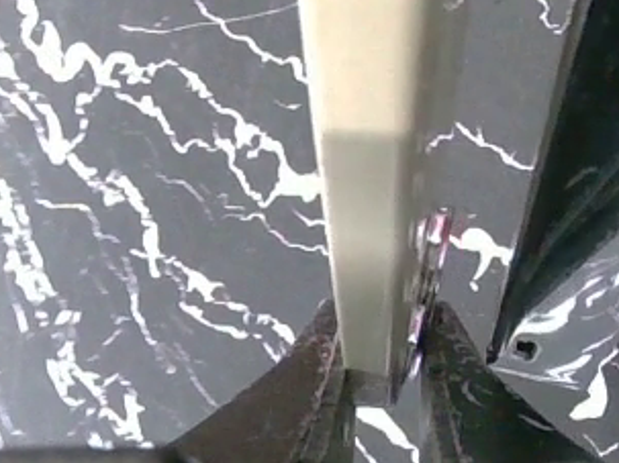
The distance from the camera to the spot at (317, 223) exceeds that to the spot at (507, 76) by 6 cm.
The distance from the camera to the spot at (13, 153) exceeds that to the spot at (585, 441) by 26 cm.
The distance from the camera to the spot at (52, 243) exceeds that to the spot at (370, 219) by 34 cm.
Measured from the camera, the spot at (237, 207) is 29 cm away.
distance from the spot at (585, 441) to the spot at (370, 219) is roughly 13 cm
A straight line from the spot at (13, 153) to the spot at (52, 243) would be 6 cm long.
